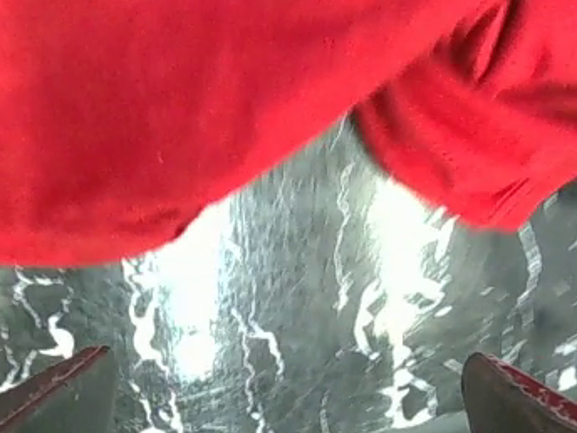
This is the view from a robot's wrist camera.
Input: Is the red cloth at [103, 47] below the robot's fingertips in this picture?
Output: no
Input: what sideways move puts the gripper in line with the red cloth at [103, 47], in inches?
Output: left: 2.7 inches
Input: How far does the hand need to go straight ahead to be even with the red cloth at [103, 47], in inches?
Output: 5.3 inches
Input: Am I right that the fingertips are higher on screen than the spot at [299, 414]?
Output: yes
